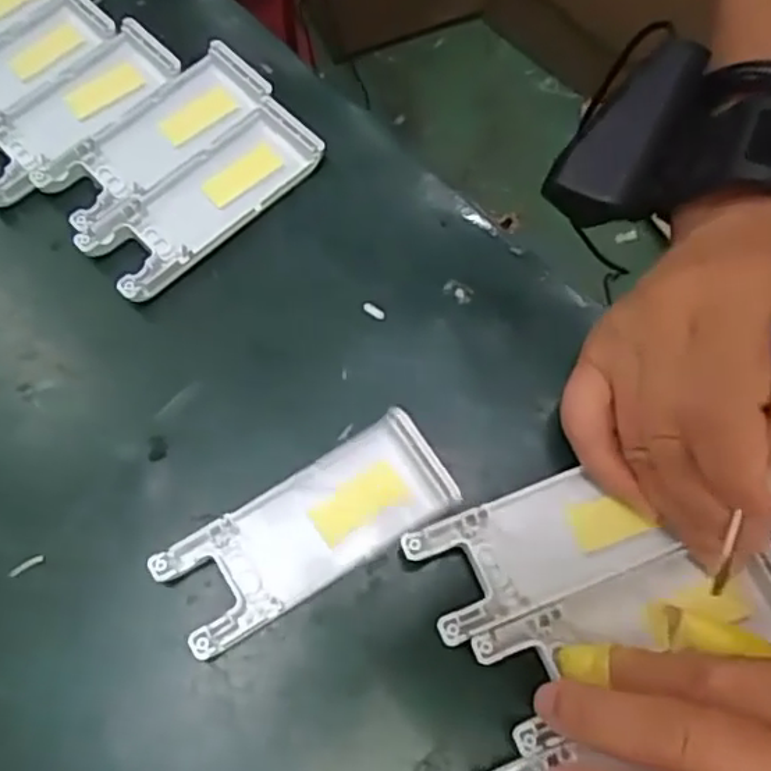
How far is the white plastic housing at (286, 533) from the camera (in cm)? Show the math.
Opposite edges: (187, 644), (453, 480)
Actual size ≈ 11.1 cm
Apparent size = √((453 - 187)² + (644 - 480)²) = 312 px
Focal length ≈ 780 px
Distance from the camera = focal length × actual size / apparent size = 780 × 11.1 / 312 = 27.8 cm
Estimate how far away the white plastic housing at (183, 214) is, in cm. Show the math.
Opposite edges: (116, 290), (314, 134)
Actual size ≈ 10.5 cm
Apparent size = √((314 - 116)² + (290 - 134)²) = 252 px
Distance from the camera = focal length × actual size / apparent size = 780 × 10.5 / 252 = 32.5 cm
